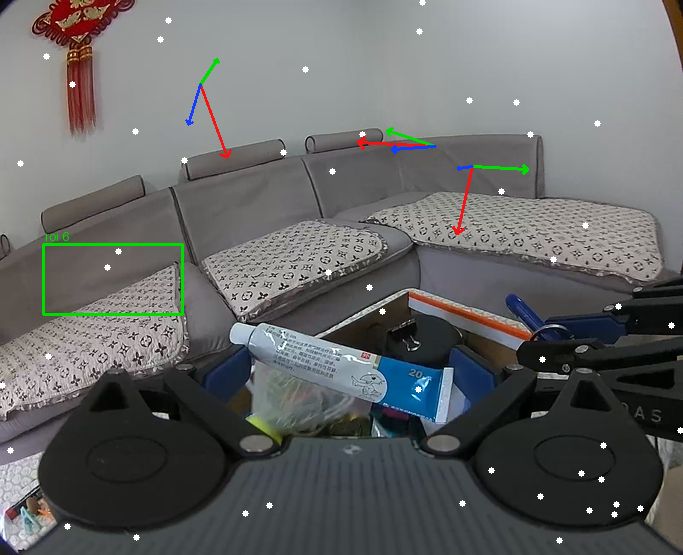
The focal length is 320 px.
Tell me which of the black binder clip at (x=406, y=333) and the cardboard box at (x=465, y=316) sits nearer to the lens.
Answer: black binder clip
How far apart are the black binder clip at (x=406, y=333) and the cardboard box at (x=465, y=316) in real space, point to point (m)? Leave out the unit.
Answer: 0.10
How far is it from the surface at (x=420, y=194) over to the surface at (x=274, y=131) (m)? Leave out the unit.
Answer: 0.93
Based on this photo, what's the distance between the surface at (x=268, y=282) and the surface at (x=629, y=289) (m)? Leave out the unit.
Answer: 1.07
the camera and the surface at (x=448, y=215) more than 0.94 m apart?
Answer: yes
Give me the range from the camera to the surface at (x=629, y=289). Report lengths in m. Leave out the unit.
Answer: 0.66
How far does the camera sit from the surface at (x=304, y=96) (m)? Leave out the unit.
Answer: 1.69
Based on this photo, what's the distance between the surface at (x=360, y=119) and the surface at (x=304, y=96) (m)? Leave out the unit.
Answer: 0.43
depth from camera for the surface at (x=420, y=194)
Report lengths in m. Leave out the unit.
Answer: 1.87
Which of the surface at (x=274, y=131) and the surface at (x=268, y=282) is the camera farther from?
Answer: surface at (x=274, y=131)
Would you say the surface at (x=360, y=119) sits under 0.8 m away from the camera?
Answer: no
